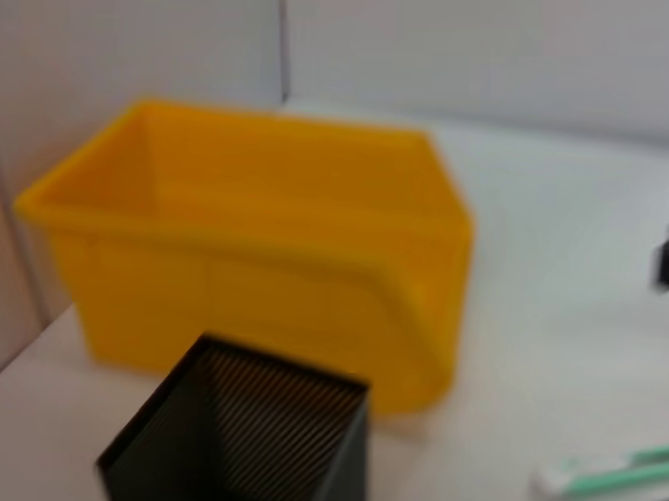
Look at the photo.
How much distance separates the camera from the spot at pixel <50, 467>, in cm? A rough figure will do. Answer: Looks like 35 cm.
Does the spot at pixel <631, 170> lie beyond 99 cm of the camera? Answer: No.
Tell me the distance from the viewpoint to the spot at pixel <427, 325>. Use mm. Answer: It's about 332 mm away.
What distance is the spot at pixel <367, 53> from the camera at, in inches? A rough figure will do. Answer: 28 in or so.
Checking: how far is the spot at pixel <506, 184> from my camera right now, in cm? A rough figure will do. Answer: Close to 61 cm.
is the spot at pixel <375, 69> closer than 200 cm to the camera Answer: Yes.
